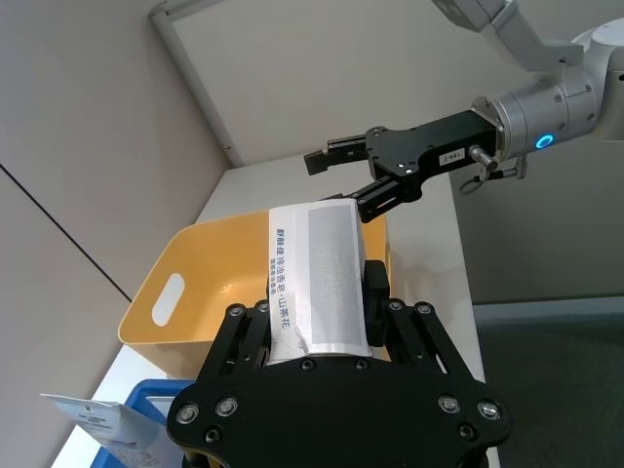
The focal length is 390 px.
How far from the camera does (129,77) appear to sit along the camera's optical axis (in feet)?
2.242

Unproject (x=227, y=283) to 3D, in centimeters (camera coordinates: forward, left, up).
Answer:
(59.9, 13.0, -7.7)

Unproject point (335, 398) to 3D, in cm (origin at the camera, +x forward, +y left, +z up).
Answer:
(10.2, -0.7, -4.4)

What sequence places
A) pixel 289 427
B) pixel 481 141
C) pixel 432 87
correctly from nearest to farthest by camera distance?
pixel 289 427
pixel 481 141
pixel 432 87

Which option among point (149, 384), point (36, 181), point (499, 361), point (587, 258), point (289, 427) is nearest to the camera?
point (289, 427)

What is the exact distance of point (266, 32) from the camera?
0.747 m

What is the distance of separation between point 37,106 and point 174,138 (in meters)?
0.303

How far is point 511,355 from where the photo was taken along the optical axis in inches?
44.35

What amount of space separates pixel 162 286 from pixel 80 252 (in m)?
0.153

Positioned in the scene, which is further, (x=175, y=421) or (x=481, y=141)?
(x=481, y=141)

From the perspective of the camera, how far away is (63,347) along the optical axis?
0.499 meters

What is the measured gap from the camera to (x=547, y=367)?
1.074m

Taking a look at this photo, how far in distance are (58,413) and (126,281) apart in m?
0.211

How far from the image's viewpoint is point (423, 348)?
12.8 centimetres

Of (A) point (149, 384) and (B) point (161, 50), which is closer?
(A) point (149, 384)

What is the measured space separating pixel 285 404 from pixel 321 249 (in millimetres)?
65

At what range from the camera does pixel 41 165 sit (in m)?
0.500

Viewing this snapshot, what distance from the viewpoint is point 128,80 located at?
2.230ft

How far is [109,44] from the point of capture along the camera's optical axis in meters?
0.645

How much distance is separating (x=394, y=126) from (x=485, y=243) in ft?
1.411

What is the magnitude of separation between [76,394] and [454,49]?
2.751 ft

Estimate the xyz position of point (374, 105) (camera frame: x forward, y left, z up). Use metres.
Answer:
(0.822, -0.137, 0.276)

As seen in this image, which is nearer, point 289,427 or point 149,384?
point 289,427
